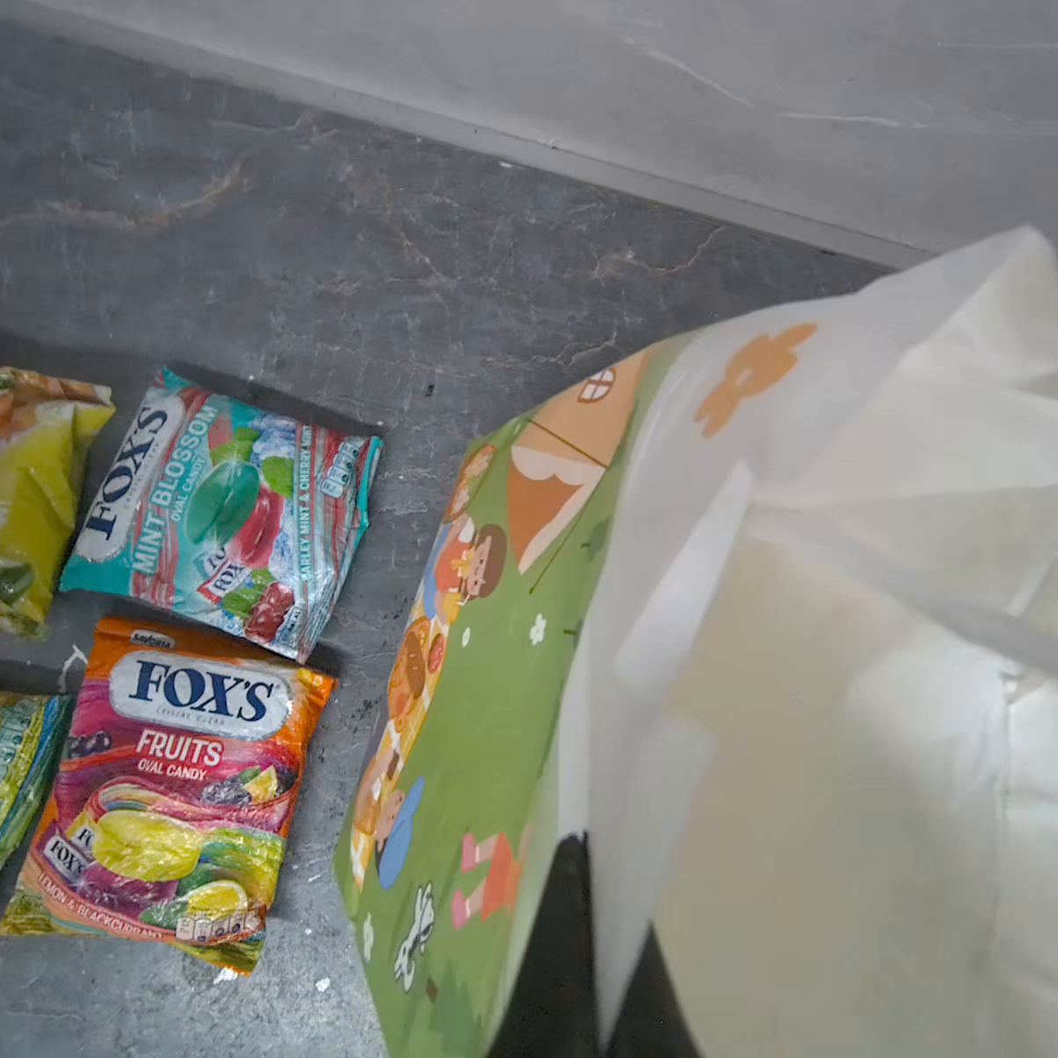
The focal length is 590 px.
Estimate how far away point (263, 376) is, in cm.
38.6
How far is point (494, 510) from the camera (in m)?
0.233
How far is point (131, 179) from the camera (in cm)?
39.9
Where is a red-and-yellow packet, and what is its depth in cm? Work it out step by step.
Pixel: (160, 835)
Edge pixels: (60, 769), (287, 833)
Span in the image = sqrt((287 - 60)^2 + (833 - 769)^2) = 236 px
Physical span ≈ 12.1 cm
Distance = focal length * physical span / span in the image = 590 * 12.1 / 236 = 30.2 cm
